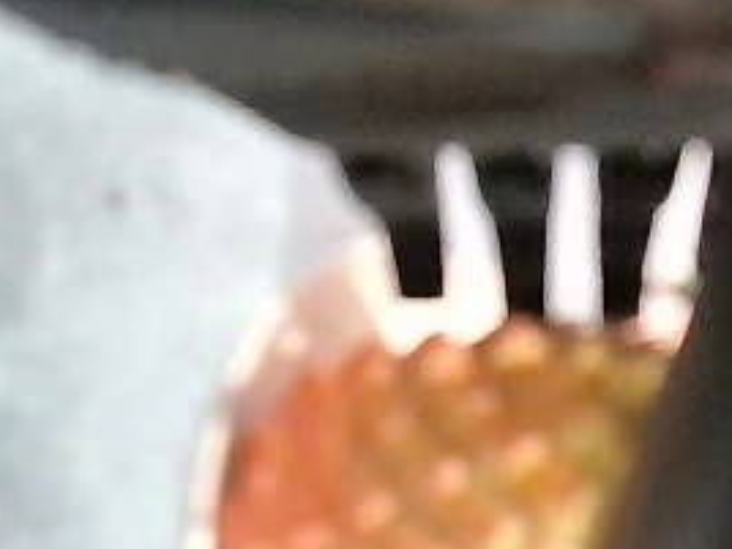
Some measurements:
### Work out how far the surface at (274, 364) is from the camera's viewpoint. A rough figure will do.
22 centimetres

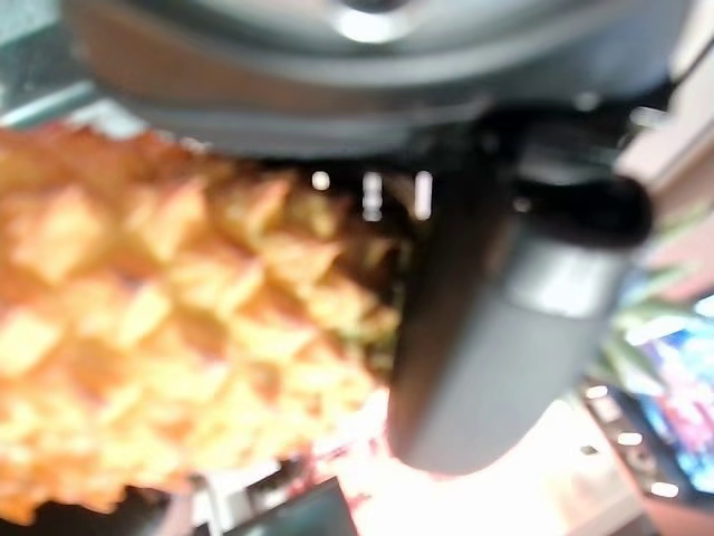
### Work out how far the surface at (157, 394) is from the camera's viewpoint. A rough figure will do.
7 centimetres

